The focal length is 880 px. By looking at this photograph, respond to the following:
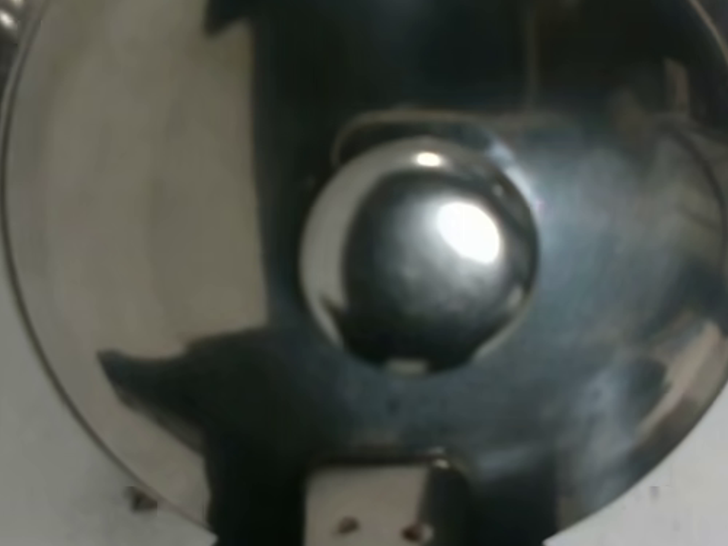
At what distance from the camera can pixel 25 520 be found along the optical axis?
207 millimetres

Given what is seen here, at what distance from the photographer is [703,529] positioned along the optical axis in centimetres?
19.5

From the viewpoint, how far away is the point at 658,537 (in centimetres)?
19.6

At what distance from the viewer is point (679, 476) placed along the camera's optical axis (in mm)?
195

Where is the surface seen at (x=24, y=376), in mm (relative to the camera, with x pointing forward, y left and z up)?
(205, 79, -24)

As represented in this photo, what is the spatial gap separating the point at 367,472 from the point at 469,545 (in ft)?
0.047

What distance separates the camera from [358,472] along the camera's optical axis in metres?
0.103

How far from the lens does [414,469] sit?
4.08 inches

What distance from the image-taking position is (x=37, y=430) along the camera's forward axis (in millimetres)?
205

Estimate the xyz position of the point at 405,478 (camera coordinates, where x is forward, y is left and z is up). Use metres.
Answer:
(0.103, -0.005, -0.024)

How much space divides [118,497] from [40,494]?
0.062ft

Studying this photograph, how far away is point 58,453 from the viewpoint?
20.5cm

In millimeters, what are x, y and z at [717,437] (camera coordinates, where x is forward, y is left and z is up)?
(194, -76, -36)

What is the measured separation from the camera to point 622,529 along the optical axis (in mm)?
196
